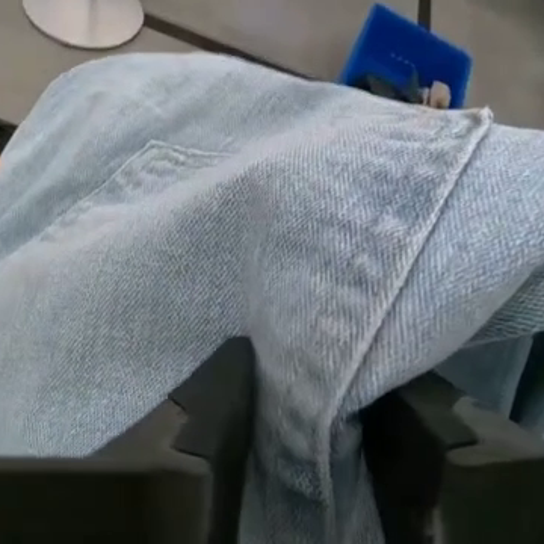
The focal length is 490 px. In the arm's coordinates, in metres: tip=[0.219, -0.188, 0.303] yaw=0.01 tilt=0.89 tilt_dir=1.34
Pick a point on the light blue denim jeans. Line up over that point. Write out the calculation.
Light blue denim jeans: pixel (256, 227)
Where the gripper would land: (293, 356)
Offset right in the image ≈ -0.013 m
Offset up in the image ≈ 0.023 m
Image right, in the arm's axes = (cos(yaw), sin(yaw)) = (cos(0.01), sin(0.01)) = (1.000, 0.010)
Image up, in the arm's axes = (-sin(yaw), cos(yaw)) = (-0.010, 1.000)
Move = offset right × image right + offset up × image up = -0.013 × (1.000, 0.010) + 0.023 × (-0.010, 1.000) = (-0.013, 0.023) m
Target = tip + move = (0.219, -0.188) + (-0.013, 0.023) = (0.206, -0.165) m
Length of the move = √((-0.013)² + 0.023²) = 0.026 m
Already lined up (within 0.02 m)? 0.026 ≥ 0.02, so no
